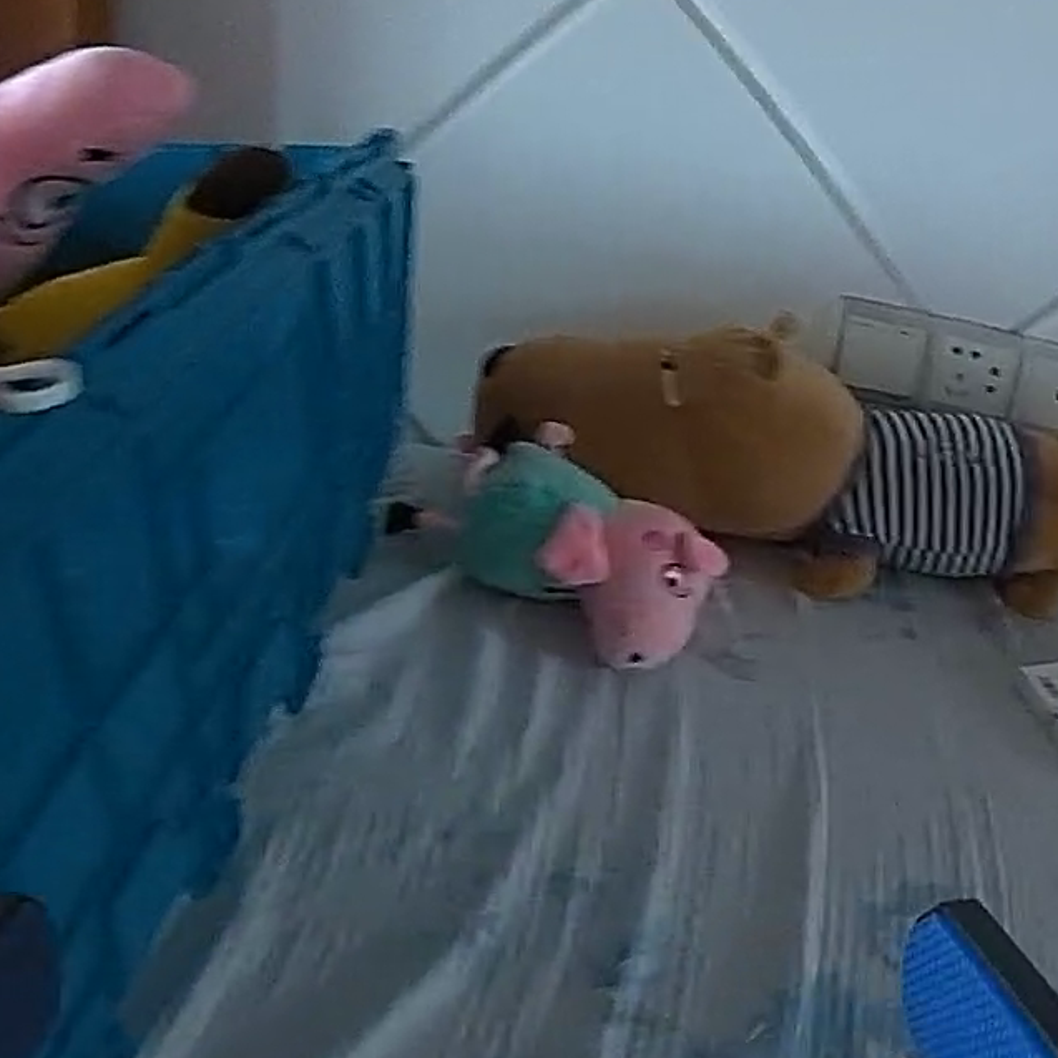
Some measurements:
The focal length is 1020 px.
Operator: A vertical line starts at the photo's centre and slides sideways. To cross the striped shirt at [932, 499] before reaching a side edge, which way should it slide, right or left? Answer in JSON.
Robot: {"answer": "right"}
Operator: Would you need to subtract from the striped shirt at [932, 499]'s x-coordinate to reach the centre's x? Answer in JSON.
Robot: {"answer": "yes"}
